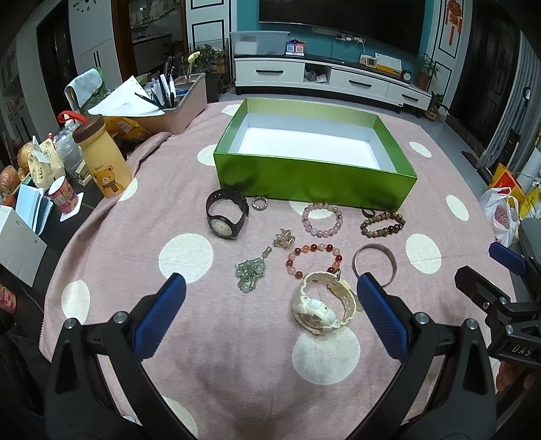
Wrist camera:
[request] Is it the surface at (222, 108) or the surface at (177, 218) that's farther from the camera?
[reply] Measured from the camera, the farther of the surface at (222, 108) and the surface at (177, 218) is the surface at (222, 108).
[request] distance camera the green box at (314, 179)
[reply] The green box at (314, 179) sits 25.9 cm from the camera.
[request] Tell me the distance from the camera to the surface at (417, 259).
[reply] The surface at (417, 259) sits 23.5 cm from the camera.
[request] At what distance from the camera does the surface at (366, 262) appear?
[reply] The range from the camera to the surface at (366, 262) is 23.5 cm.
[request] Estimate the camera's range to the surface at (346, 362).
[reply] The surface at (346, 362) lies at roughly 16.2 cm from the camera.
